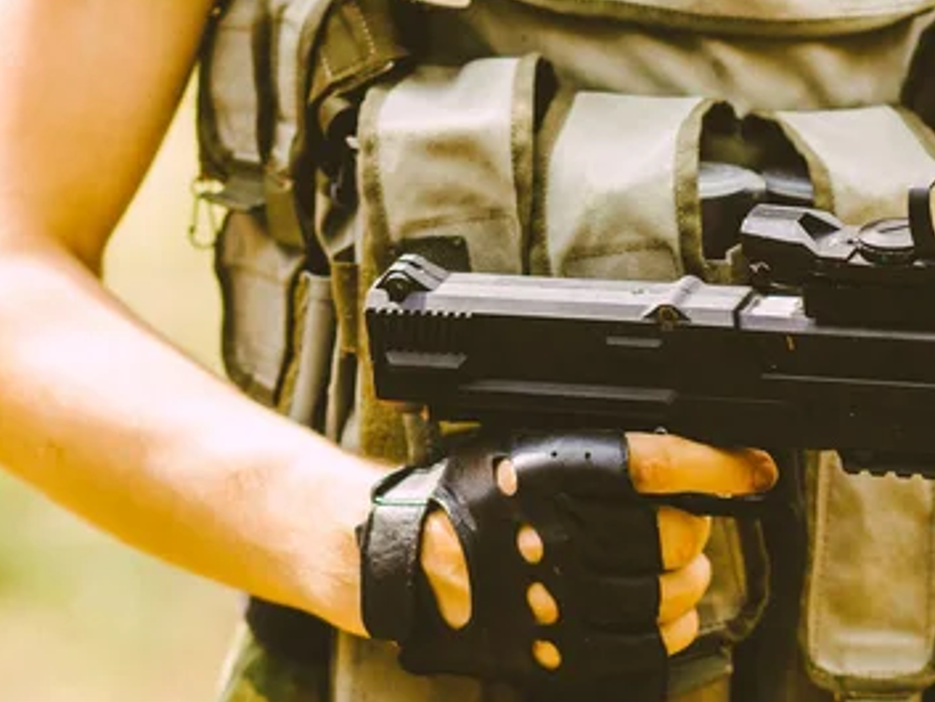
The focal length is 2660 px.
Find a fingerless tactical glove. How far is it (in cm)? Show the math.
Position in the image: (501, 578)
Edges: (374, 501), (660, 634)
Apparent size = √((660 − 374)² + (634 − 501)²) = 315 px
True size ≈ 13.9 cm
Distance = focal length × true size / apparent size = 2660 × 13.9 / 315 = 117.4 cm
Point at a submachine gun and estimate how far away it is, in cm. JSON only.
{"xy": [787, 348], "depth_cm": 114.5}
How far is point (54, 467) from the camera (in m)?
1.284
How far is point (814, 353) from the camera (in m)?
1.141
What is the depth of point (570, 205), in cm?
121.5
